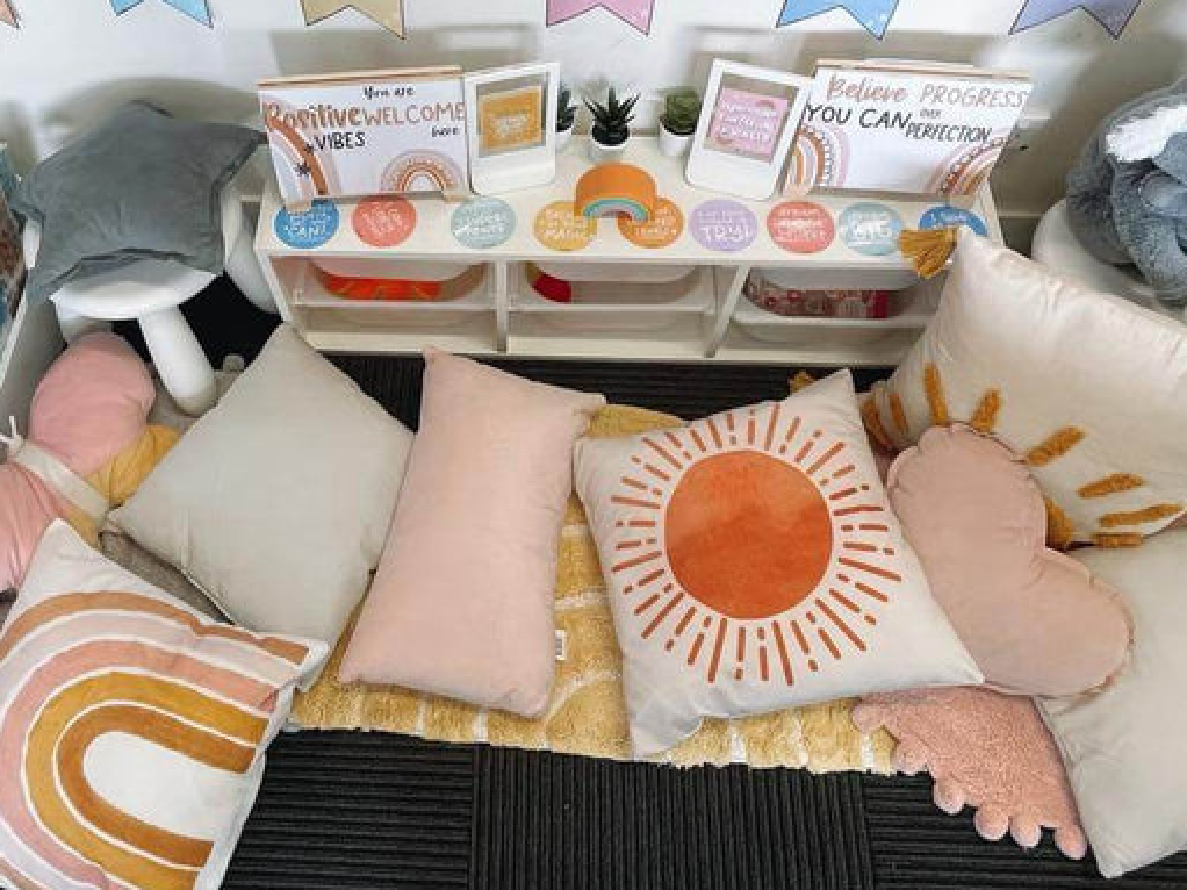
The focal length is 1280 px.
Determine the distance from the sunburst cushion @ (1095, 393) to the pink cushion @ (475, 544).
~0.74 meters
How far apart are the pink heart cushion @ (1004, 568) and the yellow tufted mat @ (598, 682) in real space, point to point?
~0.51 meters
